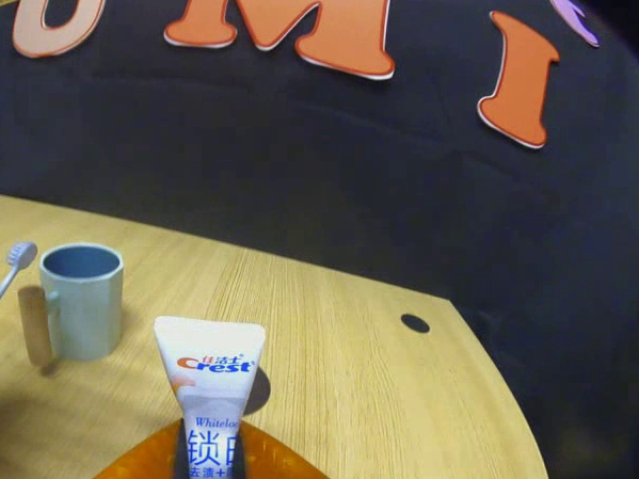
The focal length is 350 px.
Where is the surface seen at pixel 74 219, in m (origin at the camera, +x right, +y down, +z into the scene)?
(-0.418, -0.054, 0.480)

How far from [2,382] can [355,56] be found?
569 mm

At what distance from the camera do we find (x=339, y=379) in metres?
0.30

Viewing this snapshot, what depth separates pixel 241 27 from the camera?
1.292ft

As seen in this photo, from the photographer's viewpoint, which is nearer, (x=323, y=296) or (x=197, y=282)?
(x=197, y=282)

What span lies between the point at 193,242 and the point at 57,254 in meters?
0.31

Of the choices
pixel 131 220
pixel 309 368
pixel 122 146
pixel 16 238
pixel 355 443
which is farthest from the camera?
pixel 131 220

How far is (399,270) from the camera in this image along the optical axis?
1.883 ft

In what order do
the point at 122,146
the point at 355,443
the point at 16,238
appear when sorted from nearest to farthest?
the point at 355,443 → the point at 16,238 → the point at 122,146

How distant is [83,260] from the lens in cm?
22.7

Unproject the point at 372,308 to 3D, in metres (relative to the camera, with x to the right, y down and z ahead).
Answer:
(0.080, 0.108, 0.476)

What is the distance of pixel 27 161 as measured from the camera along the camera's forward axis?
0.47 metres

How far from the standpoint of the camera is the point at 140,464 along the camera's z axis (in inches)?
3.11

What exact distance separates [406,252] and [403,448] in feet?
1.20

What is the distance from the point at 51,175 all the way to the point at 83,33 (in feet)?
1.05

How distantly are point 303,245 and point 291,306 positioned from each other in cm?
16.8

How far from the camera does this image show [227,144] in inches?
18.87

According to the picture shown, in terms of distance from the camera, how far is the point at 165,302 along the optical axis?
334mm

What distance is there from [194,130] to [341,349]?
39.9 centimetres

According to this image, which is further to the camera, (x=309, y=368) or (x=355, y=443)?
(x=309, y=368)

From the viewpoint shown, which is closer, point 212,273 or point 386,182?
point 212,273

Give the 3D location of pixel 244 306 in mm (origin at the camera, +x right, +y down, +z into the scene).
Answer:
(-84, 87, 376)

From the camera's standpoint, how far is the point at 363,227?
539 millimetres
